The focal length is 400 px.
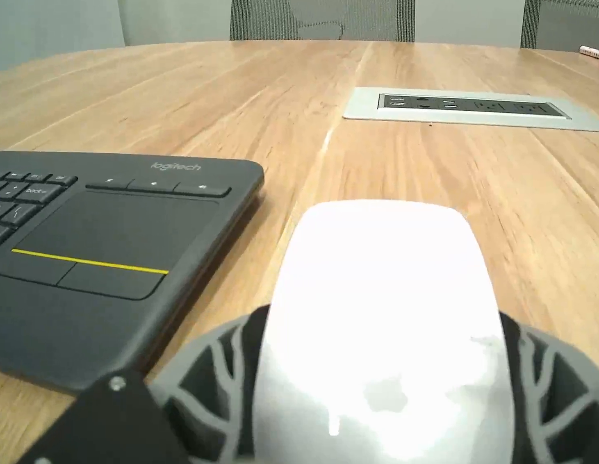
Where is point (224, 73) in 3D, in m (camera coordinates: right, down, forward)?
(-0.107, -0.218, 0.554)

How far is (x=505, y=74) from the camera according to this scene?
1.707 feet

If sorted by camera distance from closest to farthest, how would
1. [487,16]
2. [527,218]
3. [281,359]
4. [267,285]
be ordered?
1. [281,359]
2. [267,285]
3. [527,218]
4. [487,16]

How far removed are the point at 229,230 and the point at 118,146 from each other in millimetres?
185

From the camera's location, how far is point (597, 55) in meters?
0.696

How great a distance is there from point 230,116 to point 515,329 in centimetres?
32.4

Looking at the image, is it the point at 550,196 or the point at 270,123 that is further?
the point at 270,123

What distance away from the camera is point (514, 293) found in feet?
0.470

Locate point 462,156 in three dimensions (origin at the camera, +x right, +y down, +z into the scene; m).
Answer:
(0.112, -0.053, 0.262)

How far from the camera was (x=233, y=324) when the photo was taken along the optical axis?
10.6cm

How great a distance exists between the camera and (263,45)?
31.55 inches

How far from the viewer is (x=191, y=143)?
311 millimetres

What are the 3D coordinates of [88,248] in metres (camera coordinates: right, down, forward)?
(-0.085, 0.007, 0.168)

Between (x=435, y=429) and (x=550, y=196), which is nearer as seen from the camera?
(x=435, y=429)

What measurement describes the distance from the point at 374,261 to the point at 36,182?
0.193 metres

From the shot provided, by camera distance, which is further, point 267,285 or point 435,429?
point 267,285

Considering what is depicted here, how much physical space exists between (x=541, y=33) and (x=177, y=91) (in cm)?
87.0

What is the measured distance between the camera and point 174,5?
2.670 m

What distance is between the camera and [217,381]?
93 millimetres

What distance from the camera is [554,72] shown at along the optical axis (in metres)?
0.538

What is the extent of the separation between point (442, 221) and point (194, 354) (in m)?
0.084

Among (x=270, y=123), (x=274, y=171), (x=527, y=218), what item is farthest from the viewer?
(x=270, y=123)

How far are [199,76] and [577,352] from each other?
1.800 feet
